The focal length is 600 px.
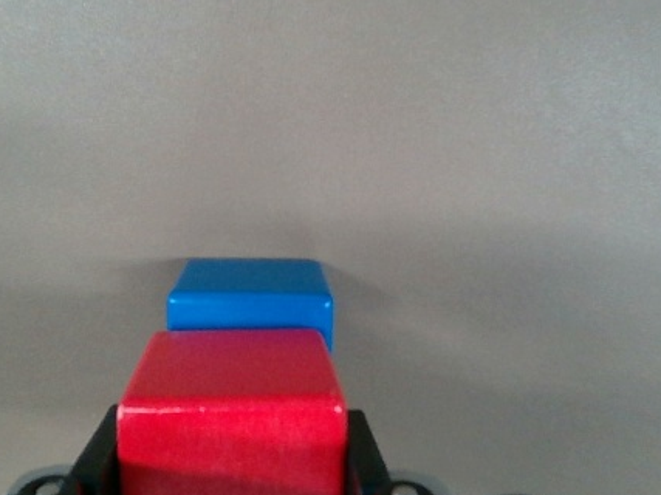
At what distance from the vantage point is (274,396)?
0.134m

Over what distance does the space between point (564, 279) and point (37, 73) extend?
0.205 metres

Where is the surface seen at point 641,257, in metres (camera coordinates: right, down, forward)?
(0.117, 0.004, 0.236)

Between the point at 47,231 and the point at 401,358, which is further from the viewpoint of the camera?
the point at 401,358

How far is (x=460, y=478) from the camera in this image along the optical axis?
24.8 centimetres

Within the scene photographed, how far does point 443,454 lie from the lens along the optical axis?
0.245 meters

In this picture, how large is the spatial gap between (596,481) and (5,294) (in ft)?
0.800

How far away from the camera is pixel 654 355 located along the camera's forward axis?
24.5cm

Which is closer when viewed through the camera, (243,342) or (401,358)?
(243,342)

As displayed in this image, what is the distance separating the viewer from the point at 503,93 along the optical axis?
8.51 inches

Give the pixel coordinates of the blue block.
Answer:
(250, 299)

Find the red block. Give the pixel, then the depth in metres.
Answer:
(234, 461), 0.131 metres

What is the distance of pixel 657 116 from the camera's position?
0.224 m

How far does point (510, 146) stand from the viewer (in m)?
0.220

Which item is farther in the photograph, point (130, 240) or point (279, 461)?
point (130, 240)

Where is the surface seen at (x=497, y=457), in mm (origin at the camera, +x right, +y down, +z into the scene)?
(66, 84, 247)

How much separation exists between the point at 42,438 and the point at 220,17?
0.562ft

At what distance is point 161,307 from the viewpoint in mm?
218

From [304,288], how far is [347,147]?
0.058 m
